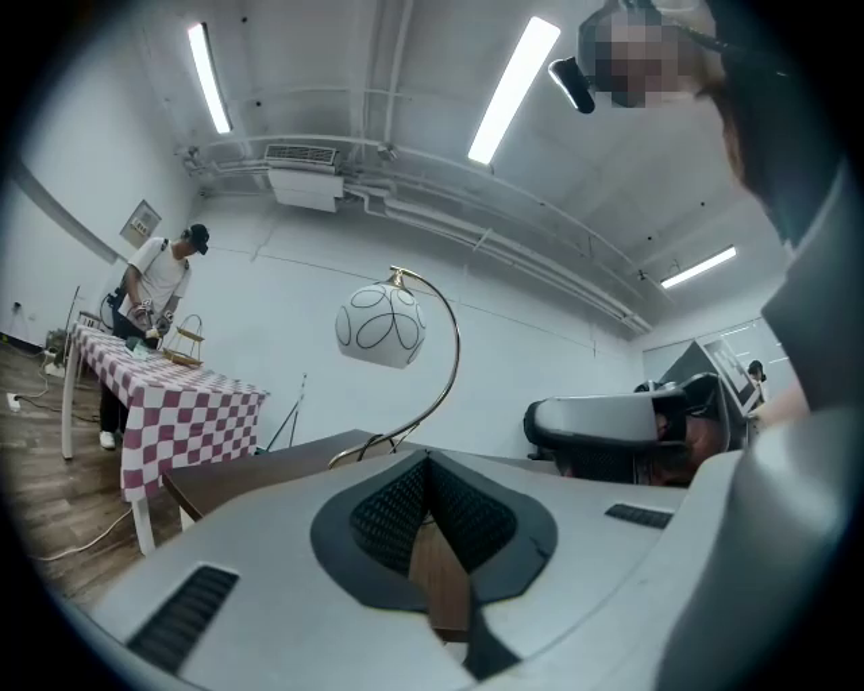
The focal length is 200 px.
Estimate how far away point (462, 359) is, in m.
2.22
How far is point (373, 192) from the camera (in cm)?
179.6
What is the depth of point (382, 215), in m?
1.97
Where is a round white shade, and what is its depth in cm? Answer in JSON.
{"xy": [380, 324], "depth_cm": 23.3}
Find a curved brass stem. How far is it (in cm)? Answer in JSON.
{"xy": [400, 271], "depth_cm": 30.9}
